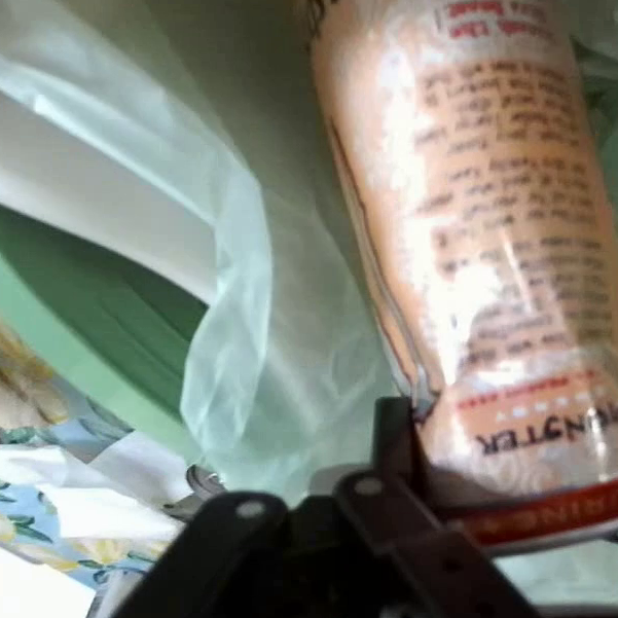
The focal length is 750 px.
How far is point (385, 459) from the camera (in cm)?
13.3
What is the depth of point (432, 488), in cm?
13.9
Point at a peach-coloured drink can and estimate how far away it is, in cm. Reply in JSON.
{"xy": [502, 229], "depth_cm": 13.9}
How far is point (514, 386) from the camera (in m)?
0.135
